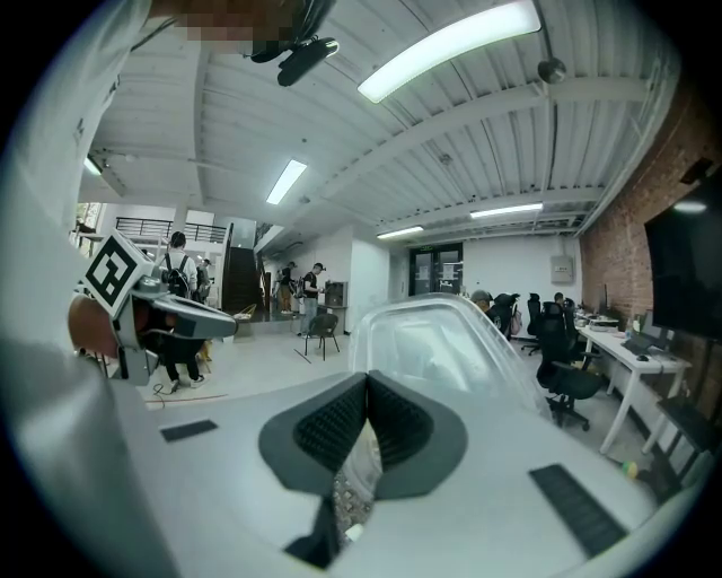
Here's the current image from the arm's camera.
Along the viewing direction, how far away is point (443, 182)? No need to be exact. 8 feet
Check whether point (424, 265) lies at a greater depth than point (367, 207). yep
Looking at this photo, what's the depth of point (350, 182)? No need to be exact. 7 feet
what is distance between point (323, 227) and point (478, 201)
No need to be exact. 12 feet
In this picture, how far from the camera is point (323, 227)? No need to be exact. 15 feet
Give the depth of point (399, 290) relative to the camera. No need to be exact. 18 feet
